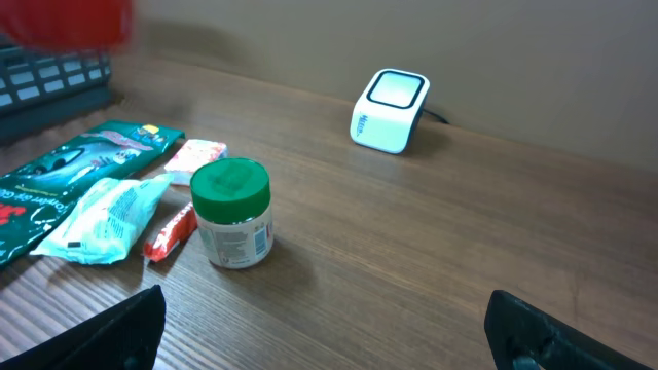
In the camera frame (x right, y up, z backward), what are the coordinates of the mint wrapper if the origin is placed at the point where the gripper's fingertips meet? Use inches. -10.7, 3.1, -13.1
